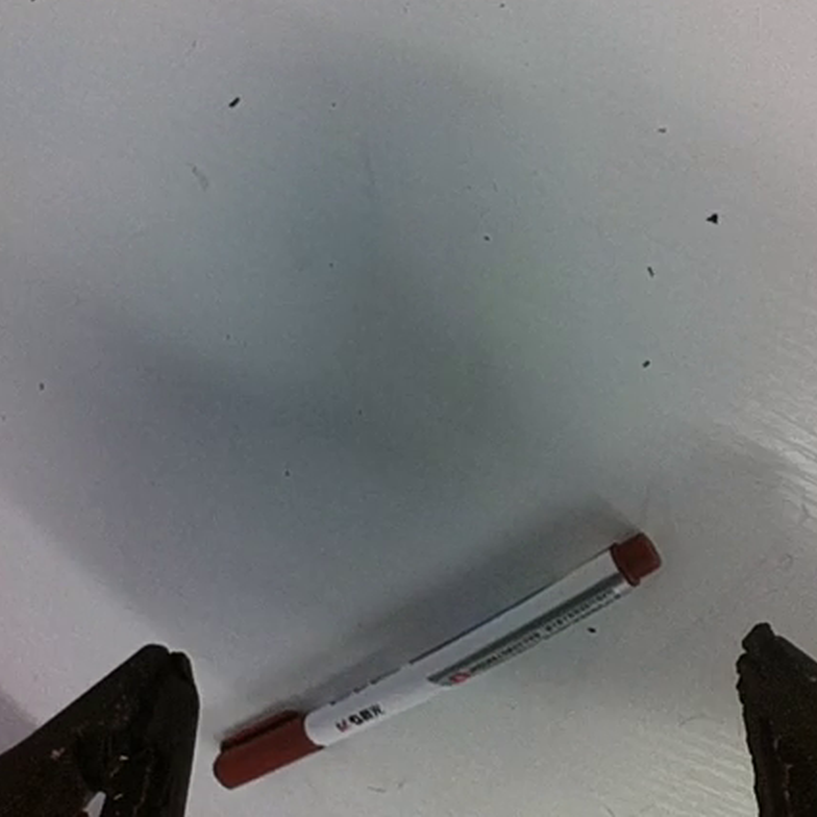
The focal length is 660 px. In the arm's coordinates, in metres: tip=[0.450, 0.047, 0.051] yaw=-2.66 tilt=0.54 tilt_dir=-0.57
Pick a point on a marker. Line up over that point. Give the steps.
Marker: pixel (285, 739)
Spot straight below the gripper: (534, 585)
Error right in the image ≈ -0.066 m
Error up in the image ≈ -0.052 m
Image right, in the arm's axes = (cos(yaw), sin(yaw)) = (cos(-2.66), sin(-2.66)) = (-0.886, -0.463)
Image up, in the arm's axes = (-sin(yaw), cos(yaw)) = (0.463, -0.886)
Move = error right · image right + error up · image up = -0.066 · (-0.886, -0.463) + (-0.052) · (0.463, -0.886) = (0.034, 0.077) m
Target = tip + move = (0.450, 0.047) + (0.034, 0.077) = (0.484, 0.124) m
Distance to move = √(0.034² + 0.077²) = 0.084 m
Already lined up (within 0.02 m)? 0.084 ≥ 0.02, so no
